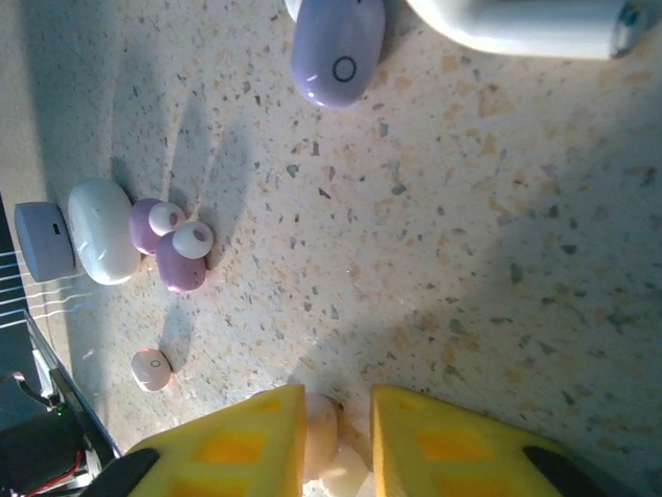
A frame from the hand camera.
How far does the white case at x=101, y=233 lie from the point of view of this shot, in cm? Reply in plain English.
From the lens, the white case at x=101, y=233 is about 17.0 centimeters away.
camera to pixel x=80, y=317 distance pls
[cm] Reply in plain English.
Along the camera's viewing axis, pixel x=80, y=317 is 32.8 centimeters out.
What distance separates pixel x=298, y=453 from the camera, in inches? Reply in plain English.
Pixel x=298, y=453 is at a depth of 3.0 inches.
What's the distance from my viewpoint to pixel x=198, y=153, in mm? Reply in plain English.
Along the camera's viewing axis, pixel x=198, y=153 is 132 millimeters out.
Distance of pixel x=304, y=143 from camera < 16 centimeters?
yes
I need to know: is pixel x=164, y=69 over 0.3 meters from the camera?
no
